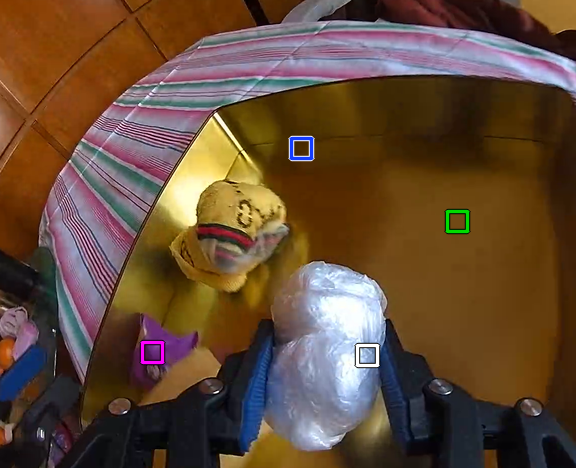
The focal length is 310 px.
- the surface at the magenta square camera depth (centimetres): 16.6
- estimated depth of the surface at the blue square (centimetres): 24.9
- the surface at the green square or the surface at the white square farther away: surface at the green square
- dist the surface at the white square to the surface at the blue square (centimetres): 19.3
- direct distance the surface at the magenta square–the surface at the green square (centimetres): 19.8
